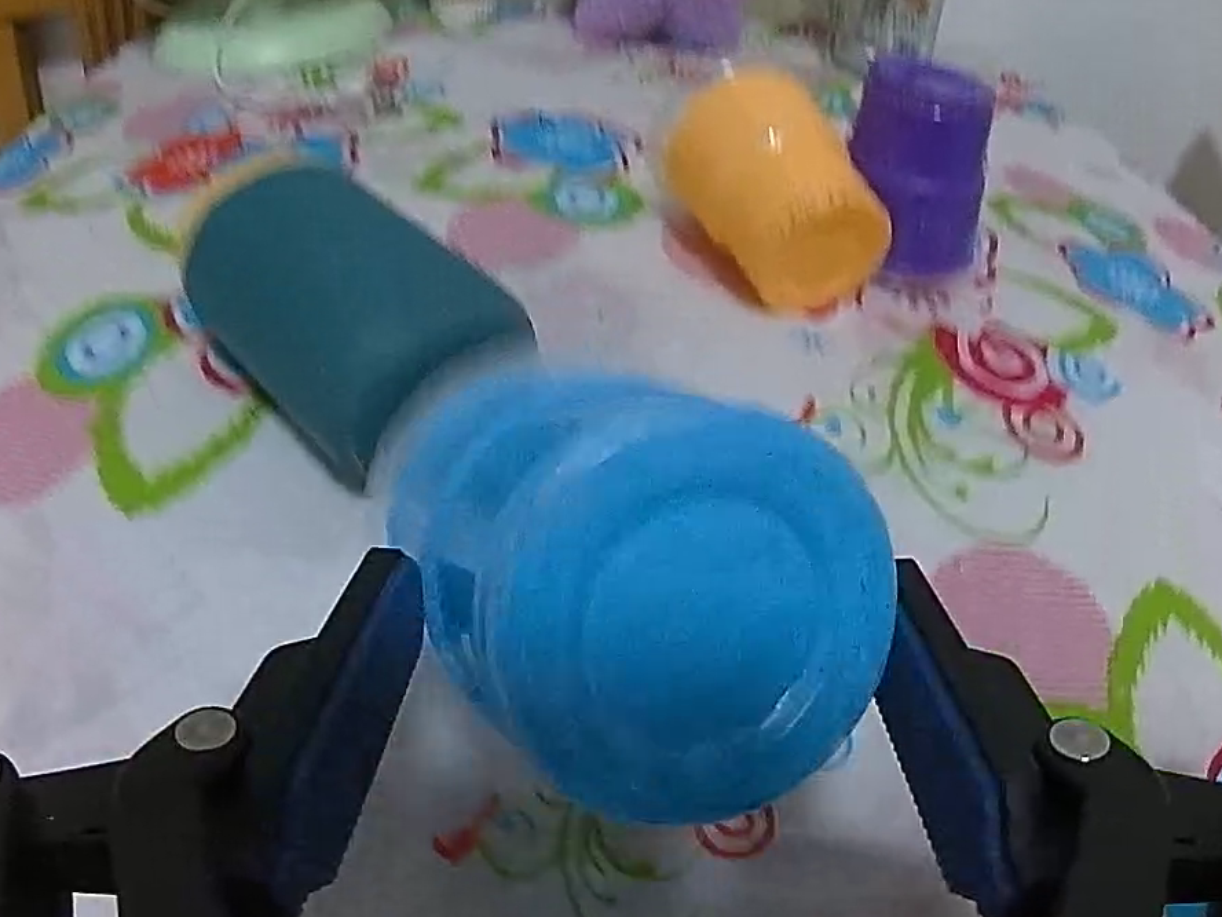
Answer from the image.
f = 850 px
Prompt: If the orange cup located at 760,170 were pushed to the light blue cup located at 661,578, would it move closer to the viewer or farther from the viewer?
Response: closer

Prompt: To reach the light blue cup located at 661,578, which is stationary, would the purple cup located at 919,119 move closer to the camera or farther from the camera?
Response: closer

Prompt: To get the orange cup located at 760,170 onto the light blue cup located at 661,578, is the required image direction down or up?
Response: down

Prompt: which direction does the light blue cup located at 661,578 need to be dragged to reach the purple cup located at 919,119, right or left?
Response: right

Prompt: Is the orange cup located at 760,170 wider than 10 cm in width? True or false?
Response: false

